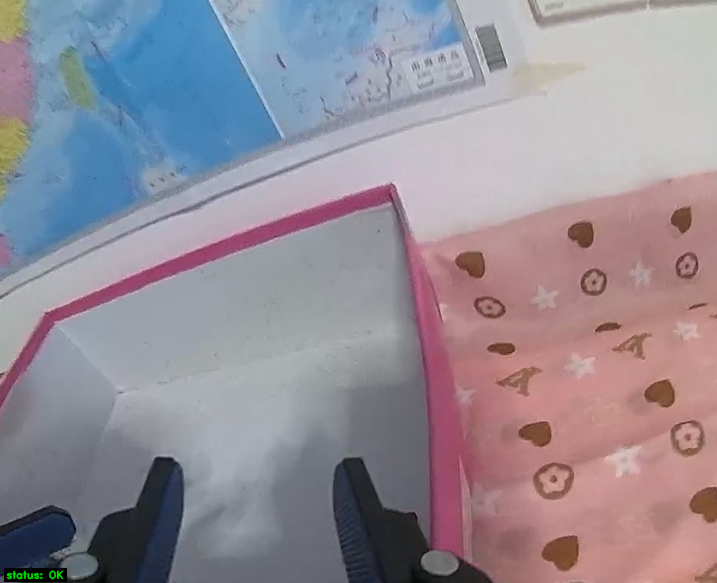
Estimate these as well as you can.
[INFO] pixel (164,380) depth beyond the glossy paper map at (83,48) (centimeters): 13
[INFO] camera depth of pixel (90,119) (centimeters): 29
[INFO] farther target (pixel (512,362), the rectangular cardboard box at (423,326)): pixel (512,362)
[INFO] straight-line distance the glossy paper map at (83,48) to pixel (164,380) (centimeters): 27
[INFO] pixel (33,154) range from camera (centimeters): 30
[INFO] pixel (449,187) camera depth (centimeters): 32
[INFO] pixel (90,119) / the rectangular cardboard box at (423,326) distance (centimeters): 26
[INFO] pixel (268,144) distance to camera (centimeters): 30
